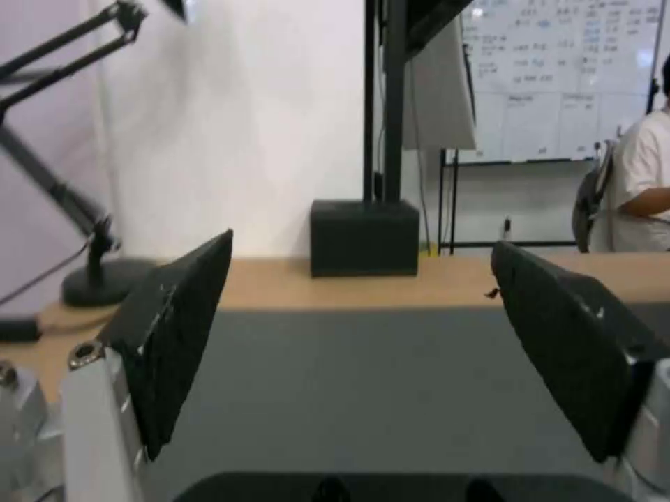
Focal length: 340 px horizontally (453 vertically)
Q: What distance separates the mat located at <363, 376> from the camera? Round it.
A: roughly 0.4 m
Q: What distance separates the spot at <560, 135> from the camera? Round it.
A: roughly 2.7 m
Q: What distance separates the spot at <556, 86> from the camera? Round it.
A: roughly 2.6 m
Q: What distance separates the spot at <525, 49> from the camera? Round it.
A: roughly 2.5 m
